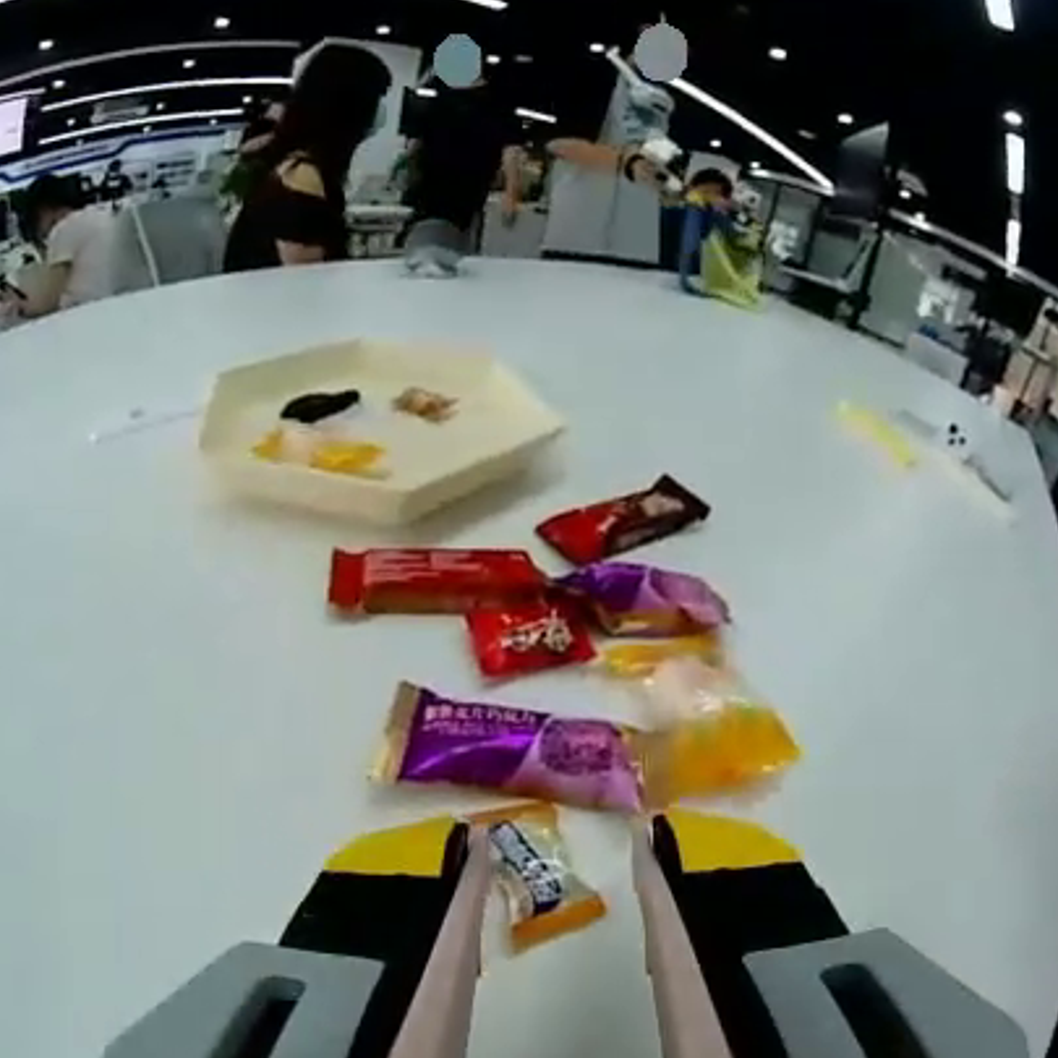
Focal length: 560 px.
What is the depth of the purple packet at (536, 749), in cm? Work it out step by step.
Actual size ≈ 7.6 cm
Endpoints: (387, 730), (639, 763)
Size in the image = √((639 - 387)² + (763 - 730)²) = 254 px
Distance = focal length × actual size / size in the image = 560 × 7.6 / 254 = 16.8 cm
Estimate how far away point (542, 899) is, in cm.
12.7
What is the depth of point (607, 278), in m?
1.084
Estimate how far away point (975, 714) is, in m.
0.214
